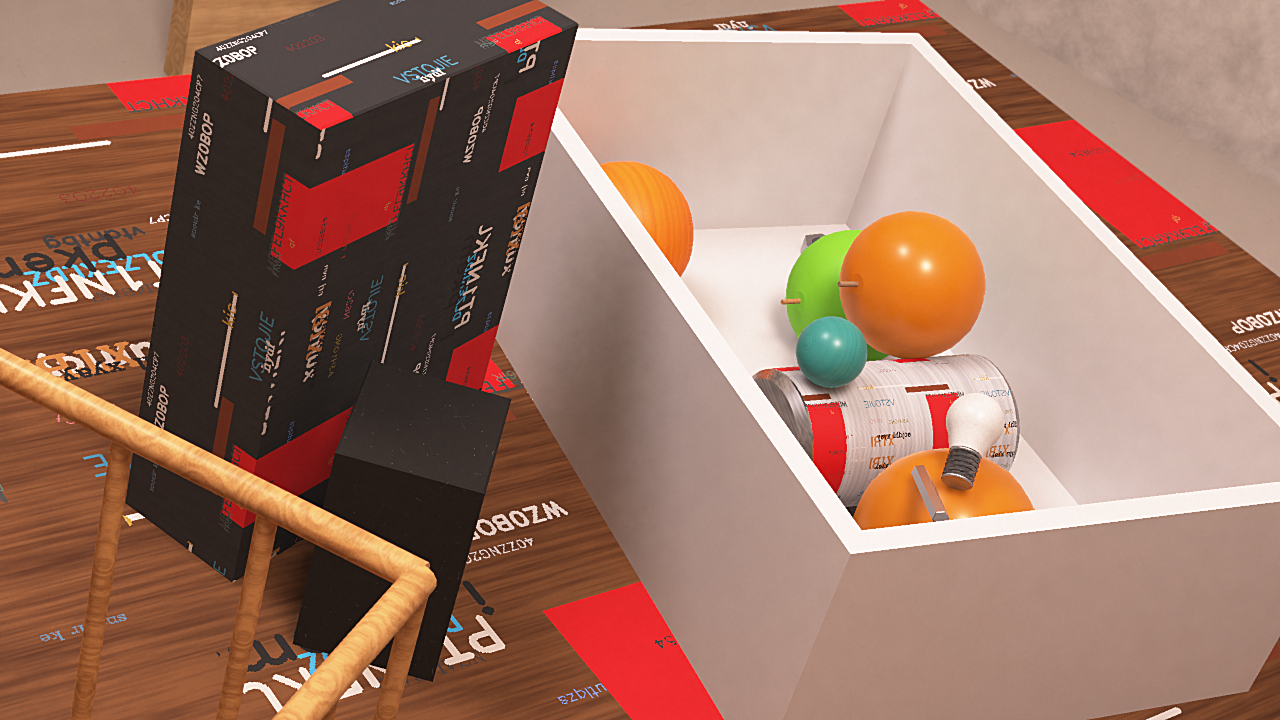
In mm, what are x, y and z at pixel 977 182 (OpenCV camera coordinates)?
(174, -91, 1121)

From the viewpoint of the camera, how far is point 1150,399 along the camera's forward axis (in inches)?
39.98

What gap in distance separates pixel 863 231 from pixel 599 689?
268 mm

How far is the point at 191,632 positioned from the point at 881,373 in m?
0.335

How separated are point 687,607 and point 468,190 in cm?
19.6

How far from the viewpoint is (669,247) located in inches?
41.87

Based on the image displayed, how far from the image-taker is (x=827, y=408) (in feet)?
3.166

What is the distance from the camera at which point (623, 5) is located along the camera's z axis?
10.984ft

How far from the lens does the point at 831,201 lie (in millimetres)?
1214

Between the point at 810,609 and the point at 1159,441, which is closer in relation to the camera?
the point at 810,609

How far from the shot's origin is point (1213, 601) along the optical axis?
36.40 inches

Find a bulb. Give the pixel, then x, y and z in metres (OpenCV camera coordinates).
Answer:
[970, 437], at (0.137, 0.032, 0.903)

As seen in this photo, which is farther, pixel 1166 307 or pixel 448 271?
pixel 1166 307

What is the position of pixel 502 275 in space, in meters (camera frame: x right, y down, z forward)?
(-0.059, -0.036, 0.931)

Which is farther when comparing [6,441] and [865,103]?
[865,103]

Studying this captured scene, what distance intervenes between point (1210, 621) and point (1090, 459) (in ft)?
0.460

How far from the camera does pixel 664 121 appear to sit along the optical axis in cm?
112.6

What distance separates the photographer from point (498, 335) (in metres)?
1.056
